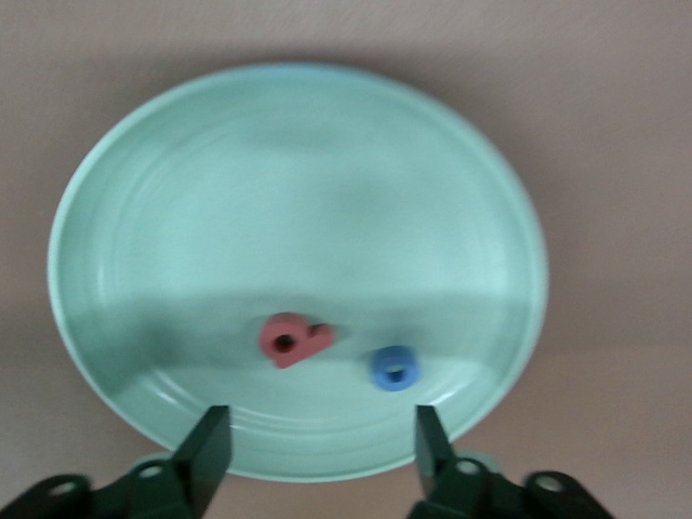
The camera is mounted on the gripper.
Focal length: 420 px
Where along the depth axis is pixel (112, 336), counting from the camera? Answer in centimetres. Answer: It's 18.5 cm away.
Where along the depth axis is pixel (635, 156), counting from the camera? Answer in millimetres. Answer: Estimated at 173 mm.
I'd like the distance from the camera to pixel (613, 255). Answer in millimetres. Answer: Pixel (613, 255) sits about 194 mm away.
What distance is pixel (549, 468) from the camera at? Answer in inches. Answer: It's roughly 10.2 in from the lens.
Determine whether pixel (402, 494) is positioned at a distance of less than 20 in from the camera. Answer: yes
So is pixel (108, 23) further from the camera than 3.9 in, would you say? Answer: yes
